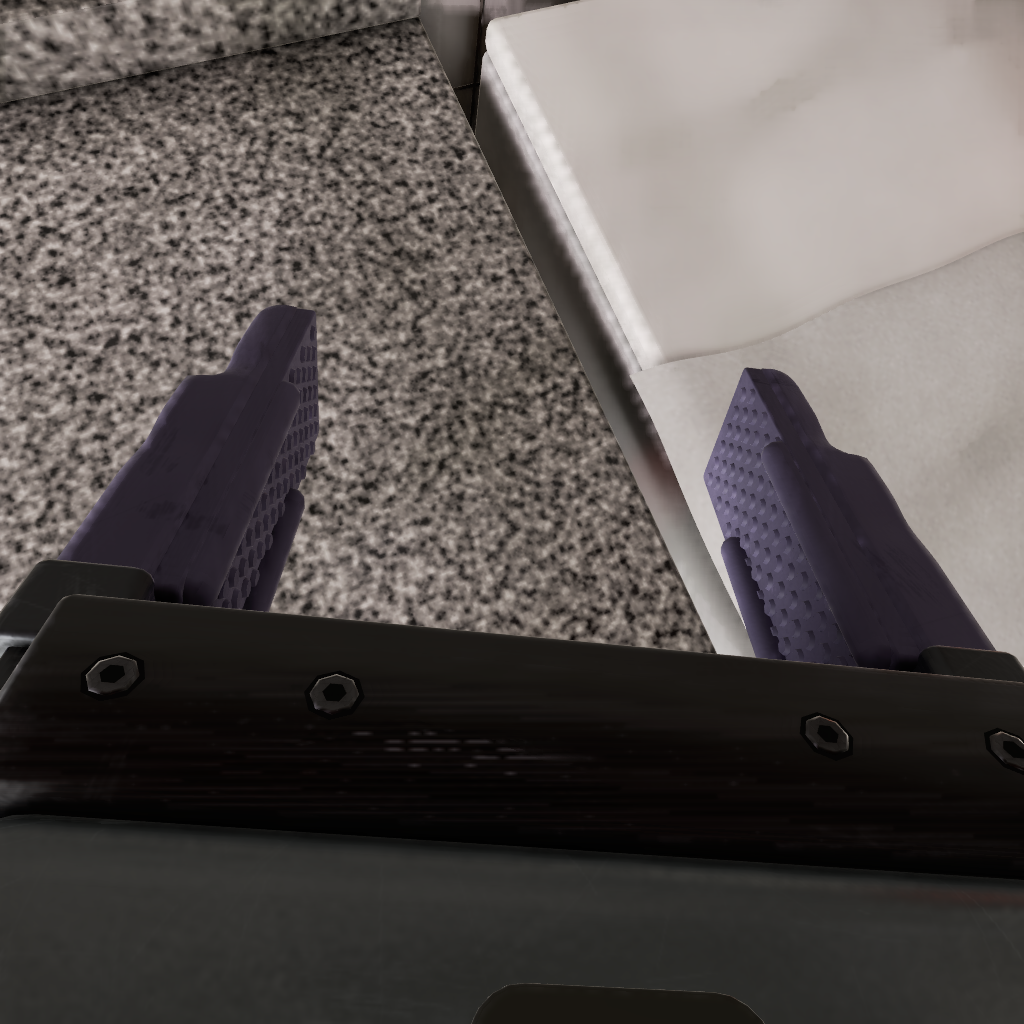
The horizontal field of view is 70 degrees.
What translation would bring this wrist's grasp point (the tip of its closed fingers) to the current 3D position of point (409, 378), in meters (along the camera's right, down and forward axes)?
(-0.063, -0.056, 0.282)

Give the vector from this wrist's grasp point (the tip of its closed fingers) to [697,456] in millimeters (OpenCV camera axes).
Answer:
(102, -8, 262)

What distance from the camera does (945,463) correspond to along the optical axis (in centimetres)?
43.4

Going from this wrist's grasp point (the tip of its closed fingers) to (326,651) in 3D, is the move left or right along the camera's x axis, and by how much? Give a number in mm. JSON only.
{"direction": "left", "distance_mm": 19}

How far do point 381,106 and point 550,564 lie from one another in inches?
12.72

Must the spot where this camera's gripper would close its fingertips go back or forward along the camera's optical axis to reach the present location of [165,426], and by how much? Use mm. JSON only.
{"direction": "back", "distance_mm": 49}

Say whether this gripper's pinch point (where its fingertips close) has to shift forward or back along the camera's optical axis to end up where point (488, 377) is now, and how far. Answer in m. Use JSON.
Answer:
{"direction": "forward", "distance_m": 0.288}

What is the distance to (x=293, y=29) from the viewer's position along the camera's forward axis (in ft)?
1.567

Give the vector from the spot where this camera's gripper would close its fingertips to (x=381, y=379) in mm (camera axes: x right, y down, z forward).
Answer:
(-79, -55, 280)

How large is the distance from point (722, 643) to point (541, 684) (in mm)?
439

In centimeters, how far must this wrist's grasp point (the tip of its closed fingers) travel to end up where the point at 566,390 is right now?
29.8

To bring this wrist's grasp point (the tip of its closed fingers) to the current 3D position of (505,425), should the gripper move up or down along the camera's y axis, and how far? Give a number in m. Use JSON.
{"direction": "up", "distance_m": 0.028}

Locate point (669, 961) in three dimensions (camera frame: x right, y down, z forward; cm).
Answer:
(1.0, 2.9, 4.8)

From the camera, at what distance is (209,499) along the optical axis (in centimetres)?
9.3

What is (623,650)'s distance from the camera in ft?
0.229

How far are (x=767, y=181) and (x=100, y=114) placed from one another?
1.386 ft

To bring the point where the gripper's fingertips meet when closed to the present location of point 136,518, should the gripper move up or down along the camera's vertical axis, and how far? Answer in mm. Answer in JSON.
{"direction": "down", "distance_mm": 24}

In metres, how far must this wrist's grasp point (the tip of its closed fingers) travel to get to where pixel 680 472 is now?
0.277

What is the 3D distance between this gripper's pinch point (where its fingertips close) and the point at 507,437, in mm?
280

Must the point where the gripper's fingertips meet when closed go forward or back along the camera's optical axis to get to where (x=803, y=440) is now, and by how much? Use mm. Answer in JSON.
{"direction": "back", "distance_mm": 26}
